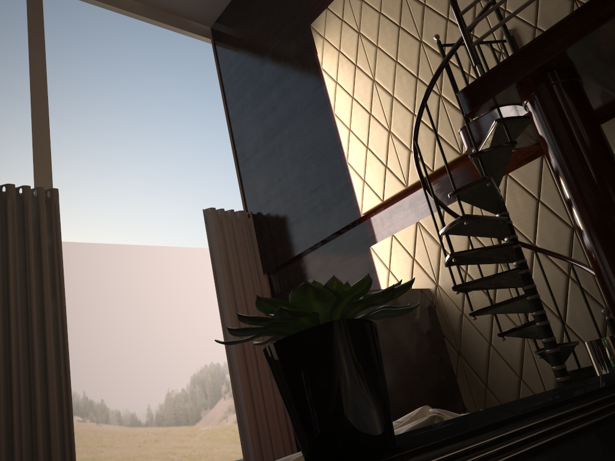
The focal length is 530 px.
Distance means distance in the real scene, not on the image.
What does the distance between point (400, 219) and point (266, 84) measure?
9.05 feet

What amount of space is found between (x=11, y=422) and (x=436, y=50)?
4.70m

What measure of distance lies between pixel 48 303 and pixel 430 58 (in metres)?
4.04

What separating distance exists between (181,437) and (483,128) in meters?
4.46

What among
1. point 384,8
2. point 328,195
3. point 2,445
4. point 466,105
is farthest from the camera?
point 328,195

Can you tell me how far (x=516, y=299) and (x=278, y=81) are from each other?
13.6ft

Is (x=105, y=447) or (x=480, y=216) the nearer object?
(x=480, y=216)

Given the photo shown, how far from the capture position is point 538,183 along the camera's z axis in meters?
3.90

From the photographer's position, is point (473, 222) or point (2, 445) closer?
point (473, 222)

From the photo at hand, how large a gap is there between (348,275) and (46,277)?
2.83 metres

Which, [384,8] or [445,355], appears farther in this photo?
[384,8]

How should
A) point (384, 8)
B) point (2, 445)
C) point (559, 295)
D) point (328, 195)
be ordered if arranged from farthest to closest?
point (328, 195)
point (384, 8)
point (2, 445)
point (559, 295)

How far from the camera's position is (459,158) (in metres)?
4.46

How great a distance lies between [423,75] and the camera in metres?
4.76

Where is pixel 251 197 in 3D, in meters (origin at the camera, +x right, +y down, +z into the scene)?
(-0.70, -0.42, 6.73)

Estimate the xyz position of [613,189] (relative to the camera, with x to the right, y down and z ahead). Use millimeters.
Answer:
(1544, -208, 2688)

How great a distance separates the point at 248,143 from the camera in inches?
270

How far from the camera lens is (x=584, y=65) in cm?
295

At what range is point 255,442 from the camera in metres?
5.49

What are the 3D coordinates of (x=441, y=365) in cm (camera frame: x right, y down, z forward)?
(108, 108, 427)

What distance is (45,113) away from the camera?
18.3ft

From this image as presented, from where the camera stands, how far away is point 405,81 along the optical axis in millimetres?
4913

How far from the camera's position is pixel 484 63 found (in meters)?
3.97
